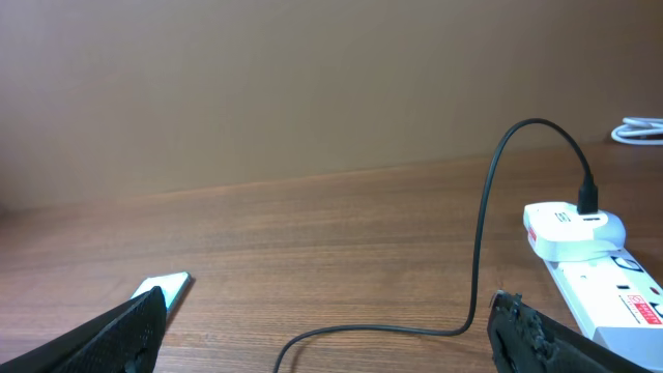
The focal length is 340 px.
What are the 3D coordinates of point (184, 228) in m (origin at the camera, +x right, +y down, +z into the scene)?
(-0.241, 0.072, 0.564)

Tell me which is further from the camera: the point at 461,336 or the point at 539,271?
the point at 539,271

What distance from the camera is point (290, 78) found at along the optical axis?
57.9cm

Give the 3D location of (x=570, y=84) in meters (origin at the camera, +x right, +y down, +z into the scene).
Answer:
(0.370, -0.155, 0.510)

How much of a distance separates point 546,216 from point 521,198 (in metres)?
0.094

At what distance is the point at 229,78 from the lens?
597 mm

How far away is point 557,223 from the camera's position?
0.321 metres

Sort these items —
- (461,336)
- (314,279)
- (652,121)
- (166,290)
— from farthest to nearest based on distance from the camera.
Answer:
(652,121) > (166,290) > (314,279) > (461,336)

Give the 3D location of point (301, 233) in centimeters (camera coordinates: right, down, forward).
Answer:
(-3.7, 6.7, 47.5)

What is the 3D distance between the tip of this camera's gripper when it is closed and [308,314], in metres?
0.263

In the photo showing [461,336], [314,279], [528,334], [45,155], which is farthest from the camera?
[45,155]

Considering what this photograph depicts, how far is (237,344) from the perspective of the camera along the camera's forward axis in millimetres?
324

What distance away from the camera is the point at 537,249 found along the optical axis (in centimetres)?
32.9

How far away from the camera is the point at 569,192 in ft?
1.409

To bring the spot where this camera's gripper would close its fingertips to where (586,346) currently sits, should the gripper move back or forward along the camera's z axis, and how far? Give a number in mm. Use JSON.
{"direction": "back", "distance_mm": 31}

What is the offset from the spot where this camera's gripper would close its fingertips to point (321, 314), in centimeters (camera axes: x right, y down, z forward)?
(-0.6, 9.4, 24.0)

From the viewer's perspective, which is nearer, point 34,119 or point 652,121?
point 652,121

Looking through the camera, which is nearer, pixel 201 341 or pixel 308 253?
pixel 201 341

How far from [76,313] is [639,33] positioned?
0.840 meters

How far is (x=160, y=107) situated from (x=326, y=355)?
0.566 m

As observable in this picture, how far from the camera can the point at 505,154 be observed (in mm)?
557

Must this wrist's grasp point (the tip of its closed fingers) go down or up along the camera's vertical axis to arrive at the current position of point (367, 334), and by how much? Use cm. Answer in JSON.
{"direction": "down", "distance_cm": 10.0}

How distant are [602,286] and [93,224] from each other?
792 millimetres

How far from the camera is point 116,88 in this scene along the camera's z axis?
64.3cm

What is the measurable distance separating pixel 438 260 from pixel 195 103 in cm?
51.2

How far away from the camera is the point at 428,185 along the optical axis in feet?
1.703

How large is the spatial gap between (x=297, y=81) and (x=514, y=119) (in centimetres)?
36.6
